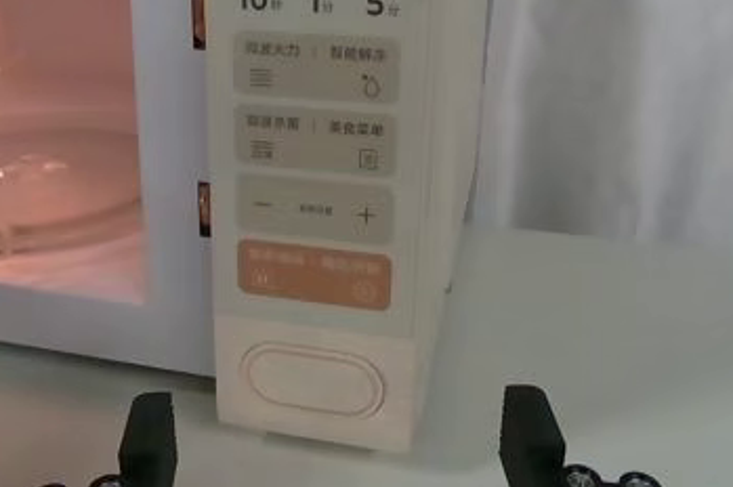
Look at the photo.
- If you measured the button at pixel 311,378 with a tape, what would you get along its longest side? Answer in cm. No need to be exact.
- That's around 6 cm.
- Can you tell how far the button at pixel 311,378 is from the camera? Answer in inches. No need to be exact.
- Somewhere near 13 in.
